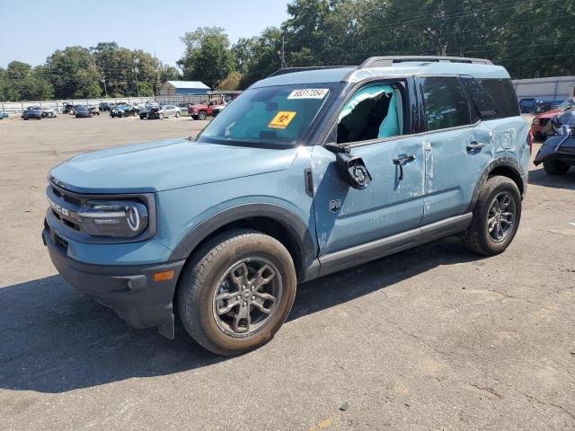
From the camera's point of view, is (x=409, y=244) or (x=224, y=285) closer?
(x=224, y=285)

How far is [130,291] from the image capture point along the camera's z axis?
105 inches

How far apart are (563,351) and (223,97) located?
1866 inches

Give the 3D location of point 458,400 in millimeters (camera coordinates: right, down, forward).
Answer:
(960, 1035, 2627)

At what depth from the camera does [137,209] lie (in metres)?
2.68

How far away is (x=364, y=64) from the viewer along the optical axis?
3820 millimetres

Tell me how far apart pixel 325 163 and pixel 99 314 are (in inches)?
85.3

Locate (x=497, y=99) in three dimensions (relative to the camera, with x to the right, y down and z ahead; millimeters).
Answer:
(2141, -1187, 4781)

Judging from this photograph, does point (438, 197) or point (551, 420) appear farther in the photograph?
point (438, 197)

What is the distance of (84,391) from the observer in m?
2.78

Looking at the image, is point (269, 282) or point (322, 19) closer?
point (269, 282)

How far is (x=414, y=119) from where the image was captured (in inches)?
156

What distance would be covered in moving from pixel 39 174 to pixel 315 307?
9677mm

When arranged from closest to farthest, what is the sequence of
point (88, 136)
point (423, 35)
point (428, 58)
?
point (428, 58)
point (88, 136)
point (423, 35)

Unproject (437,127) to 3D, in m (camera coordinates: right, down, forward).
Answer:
(1.33, -0.78, 4.15)

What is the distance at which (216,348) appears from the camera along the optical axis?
300 centimetres

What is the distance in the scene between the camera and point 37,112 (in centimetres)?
5566

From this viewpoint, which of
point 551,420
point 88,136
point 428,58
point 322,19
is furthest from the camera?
point 322,19

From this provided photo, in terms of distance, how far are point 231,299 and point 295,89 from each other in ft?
6.12

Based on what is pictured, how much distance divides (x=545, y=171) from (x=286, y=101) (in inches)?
309

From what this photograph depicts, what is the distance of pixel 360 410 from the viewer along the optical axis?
2.56 m

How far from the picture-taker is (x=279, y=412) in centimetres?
256

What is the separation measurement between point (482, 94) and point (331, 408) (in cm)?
348
